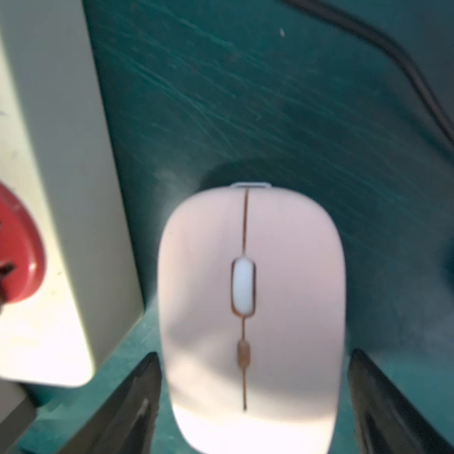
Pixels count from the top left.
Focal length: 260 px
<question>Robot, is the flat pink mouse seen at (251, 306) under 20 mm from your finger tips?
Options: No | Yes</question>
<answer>No</answer>
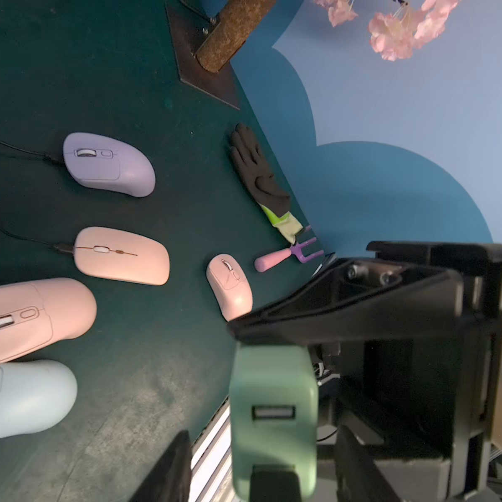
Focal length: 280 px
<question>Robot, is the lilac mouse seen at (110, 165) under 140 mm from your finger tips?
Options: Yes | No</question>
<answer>No</answer>
